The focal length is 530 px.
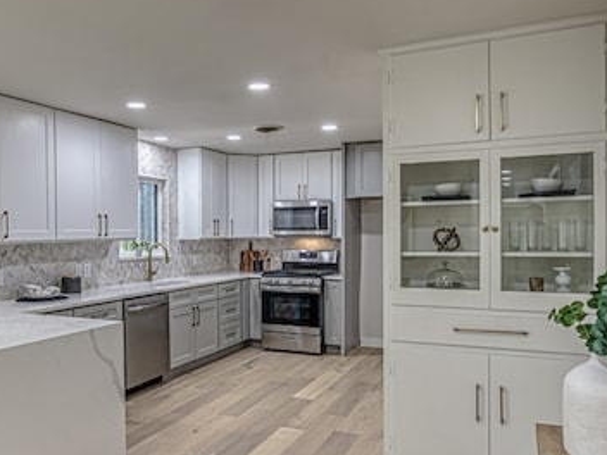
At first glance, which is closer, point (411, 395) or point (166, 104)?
point (411, 395)

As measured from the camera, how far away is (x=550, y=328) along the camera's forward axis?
2.71 metres

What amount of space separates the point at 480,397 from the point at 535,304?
1.84 ft

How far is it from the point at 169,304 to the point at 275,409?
148cm

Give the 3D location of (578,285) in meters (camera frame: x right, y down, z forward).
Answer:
(1.36, 0.29, 2.74)

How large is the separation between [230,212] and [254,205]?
12.5 inches

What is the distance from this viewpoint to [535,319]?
2.74 meters

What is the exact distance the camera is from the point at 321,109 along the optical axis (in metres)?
4.29

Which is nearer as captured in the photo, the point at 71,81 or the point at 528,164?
the point at 528,164

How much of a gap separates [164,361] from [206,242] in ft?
6.69

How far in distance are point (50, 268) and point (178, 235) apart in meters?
1.90

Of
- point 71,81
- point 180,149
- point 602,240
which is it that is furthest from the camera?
point 180,149

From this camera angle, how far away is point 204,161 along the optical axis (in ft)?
20.3

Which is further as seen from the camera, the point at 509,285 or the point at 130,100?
the point at 130,100

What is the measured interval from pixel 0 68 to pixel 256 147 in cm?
338

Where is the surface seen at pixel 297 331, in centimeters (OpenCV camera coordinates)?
(-8, 120, 607)

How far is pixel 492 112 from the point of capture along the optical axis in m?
2.80

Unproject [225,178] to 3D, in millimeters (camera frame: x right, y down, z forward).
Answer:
(-996, -613, 6588)

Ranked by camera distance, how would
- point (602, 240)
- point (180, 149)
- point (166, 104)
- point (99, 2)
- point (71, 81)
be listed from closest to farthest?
point (99, 2), point (602, 240), point (71, 81), point (166, 104), point (180, 149)

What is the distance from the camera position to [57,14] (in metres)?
2.31

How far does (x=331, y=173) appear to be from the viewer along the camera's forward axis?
250 inches

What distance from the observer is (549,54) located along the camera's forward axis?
269 centimetres

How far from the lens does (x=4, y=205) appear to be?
143 inches
